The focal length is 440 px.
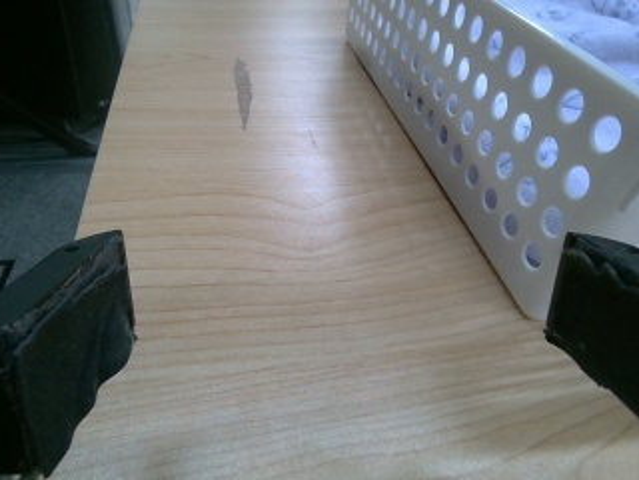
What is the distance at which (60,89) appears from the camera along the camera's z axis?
3.750 ft

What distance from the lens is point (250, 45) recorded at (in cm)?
30.9

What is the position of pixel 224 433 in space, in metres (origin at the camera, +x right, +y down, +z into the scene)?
(-0.026, 0.052, 0.115)

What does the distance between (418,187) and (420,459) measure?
124mm

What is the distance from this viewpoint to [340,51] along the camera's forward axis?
1.044 feet

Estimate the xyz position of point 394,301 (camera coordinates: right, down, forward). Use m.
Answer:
(0.026, 0.022, 0.155)

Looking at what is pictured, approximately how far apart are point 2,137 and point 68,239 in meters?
0.472

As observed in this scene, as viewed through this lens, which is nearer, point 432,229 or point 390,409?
point 390,409

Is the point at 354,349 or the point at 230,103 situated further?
the point at 230,103

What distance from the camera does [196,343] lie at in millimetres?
133

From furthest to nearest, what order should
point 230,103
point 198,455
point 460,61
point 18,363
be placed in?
1. point 230,103
2. point 460,61
3. point 198,455
4. point 18,363

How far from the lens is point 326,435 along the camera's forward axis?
118 millimetres

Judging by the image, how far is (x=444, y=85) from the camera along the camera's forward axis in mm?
193

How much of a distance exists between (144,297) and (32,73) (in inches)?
50.12

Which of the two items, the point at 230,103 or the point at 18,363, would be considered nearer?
the point at 18,363

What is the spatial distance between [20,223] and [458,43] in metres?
1.140

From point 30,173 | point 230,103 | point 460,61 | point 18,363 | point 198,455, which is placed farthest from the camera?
point 30,173

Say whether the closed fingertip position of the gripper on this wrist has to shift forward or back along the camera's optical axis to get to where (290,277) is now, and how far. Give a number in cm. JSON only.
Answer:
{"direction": "forward", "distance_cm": 4.4}

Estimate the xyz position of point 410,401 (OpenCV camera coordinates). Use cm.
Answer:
(2.7, 4.7, 12.9)

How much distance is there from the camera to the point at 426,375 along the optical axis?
13.5 cm

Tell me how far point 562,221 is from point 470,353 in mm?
50

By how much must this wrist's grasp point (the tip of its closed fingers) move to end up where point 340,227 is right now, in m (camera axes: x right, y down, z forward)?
(0.005, -0.013, 0.066)

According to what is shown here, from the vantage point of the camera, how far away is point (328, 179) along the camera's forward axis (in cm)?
20.3

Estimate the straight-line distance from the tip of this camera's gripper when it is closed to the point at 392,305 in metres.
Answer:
0.048

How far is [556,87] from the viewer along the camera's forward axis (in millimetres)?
129

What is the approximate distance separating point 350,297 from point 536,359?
0.063 meters

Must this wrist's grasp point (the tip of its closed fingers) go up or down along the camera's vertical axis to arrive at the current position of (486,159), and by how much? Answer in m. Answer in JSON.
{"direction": "up", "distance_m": 0.038}
